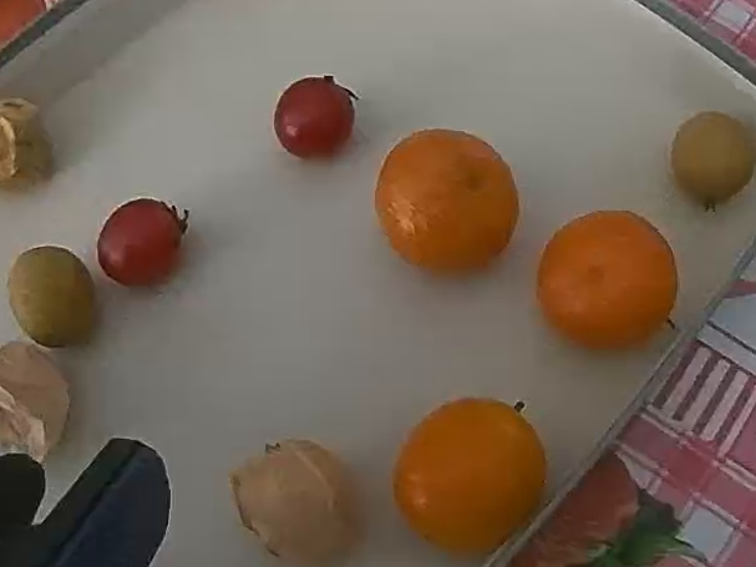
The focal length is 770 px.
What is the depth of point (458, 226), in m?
0.190
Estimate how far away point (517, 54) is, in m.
0.251
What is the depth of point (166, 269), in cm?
20.8
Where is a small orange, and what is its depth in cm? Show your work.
Pixel: (444, 186)
Endpoints: (375, 201), (517, 201)
Span in the image = 517 - 375 = 142 px
Physical span ≈ 3.6 cm
Depth = focal length · physical span / span in the image = 770 · 3.6 / 142 = 19.5 cm
